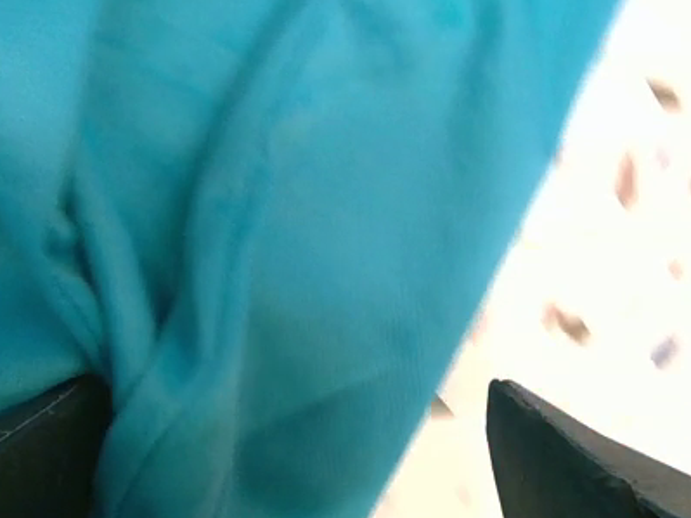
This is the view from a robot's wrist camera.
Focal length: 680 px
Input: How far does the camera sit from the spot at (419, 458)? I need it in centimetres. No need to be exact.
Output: Maybe 19 cm.
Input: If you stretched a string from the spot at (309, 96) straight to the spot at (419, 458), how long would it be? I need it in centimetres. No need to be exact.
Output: approx 11 cm
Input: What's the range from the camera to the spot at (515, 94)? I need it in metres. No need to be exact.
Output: It's about 0.17 m away.
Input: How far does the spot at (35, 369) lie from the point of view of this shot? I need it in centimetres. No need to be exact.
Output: Maybe 12 cm.
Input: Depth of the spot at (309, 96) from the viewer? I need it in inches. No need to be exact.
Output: That's 6 in.
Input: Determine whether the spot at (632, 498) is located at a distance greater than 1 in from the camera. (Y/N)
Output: Y
